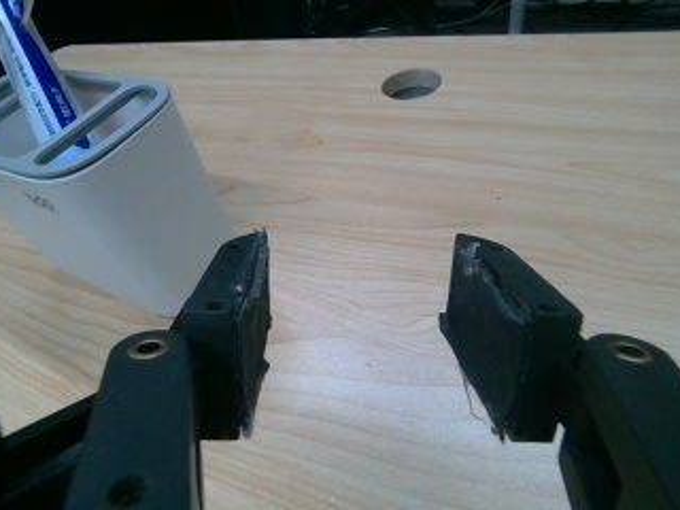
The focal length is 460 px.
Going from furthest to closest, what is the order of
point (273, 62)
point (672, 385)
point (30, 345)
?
1. point (273, 62)
2. point (30, 345)
3. point (672, 385)

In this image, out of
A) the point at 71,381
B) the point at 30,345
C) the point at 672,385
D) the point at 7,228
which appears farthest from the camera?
the point at 7,228

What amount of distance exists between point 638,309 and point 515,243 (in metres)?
0.066

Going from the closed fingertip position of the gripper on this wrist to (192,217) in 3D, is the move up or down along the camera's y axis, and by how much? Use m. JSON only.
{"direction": "up", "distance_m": 0.028}

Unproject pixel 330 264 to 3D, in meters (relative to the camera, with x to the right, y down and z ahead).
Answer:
(-0.006, 0.006, 0.275)

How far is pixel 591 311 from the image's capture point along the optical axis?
22.4 cm

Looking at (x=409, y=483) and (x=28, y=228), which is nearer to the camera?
(x=409, y=483)

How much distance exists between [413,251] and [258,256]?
18.2cm

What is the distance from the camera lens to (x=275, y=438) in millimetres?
210

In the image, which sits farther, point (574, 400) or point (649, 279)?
point (649, 279)

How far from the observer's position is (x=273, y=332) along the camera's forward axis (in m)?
0.250

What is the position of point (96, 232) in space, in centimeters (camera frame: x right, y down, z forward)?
(-11.3, -1.0, 20.8)

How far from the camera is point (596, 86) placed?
0.342 meters

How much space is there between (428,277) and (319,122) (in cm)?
18.5

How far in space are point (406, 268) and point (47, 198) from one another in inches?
7.13

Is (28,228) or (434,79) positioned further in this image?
(434,79)

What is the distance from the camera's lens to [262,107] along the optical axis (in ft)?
1.363

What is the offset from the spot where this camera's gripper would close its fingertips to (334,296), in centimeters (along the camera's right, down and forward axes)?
(-0.7, 1.5, 14.5)

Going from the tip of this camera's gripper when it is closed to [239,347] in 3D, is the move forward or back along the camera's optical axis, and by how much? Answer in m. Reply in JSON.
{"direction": "back", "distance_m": 0.037}

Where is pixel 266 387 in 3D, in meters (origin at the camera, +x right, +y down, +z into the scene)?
(-0.037, 0.066, 0.228)

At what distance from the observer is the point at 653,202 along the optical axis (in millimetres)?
262

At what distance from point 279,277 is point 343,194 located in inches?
3.05

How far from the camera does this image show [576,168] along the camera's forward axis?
29.0 cm

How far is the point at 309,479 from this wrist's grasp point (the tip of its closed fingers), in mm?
122

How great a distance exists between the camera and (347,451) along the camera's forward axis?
0.201 meters

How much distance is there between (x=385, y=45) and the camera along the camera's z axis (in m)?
0.449

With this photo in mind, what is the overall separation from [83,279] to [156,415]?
0.278 m
